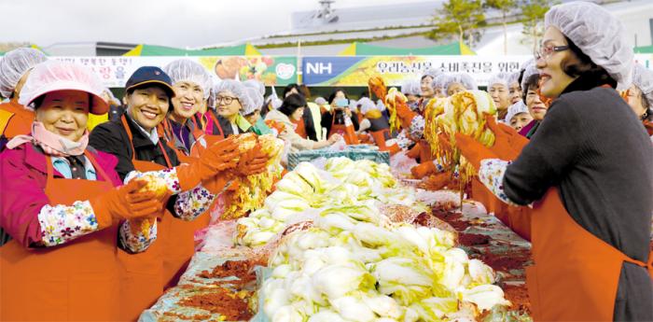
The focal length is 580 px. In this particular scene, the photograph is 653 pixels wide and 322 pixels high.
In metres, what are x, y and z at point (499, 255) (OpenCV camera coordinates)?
(0.91, 0.49, 3.03)

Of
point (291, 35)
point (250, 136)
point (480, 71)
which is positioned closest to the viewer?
point (250, 136)

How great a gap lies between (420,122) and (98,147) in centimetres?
376

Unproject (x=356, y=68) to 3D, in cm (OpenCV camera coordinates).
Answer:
(116, -353, 2212)

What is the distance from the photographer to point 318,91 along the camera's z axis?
925 inches

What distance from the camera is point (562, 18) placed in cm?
199

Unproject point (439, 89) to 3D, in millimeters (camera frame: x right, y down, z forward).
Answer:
(1213, -769, 6188)

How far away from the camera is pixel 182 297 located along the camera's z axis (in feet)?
8.10

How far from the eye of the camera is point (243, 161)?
2.39 metres

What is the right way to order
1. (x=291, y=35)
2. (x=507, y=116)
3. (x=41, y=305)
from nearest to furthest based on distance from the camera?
(x=41, y=305) < (x=507, y=116) < (x=291, y=35)

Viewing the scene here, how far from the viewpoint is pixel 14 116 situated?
3205 millimetres

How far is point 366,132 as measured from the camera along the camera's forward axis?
36.3 ft

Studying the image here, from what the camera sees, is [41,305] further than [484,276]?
No

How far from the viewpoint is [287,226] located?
300 cm

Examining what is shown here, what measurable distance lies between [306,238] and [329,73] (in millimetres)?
19948

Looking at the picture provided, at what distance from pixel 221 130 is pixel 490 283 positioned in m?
3.10

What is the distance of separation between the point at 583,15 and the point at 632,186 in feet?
1.93

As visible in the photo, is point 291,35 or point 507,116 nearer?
point 507,116

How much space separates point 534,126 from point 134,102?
2304mm

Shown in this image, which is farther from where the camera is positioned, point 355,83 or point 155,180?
point 355,83

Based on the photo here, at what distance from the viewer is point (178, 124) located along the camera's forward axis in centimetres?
413

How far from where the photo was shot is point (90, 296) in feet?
7.00

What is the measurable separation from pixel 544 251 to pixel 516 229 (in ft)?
5.37
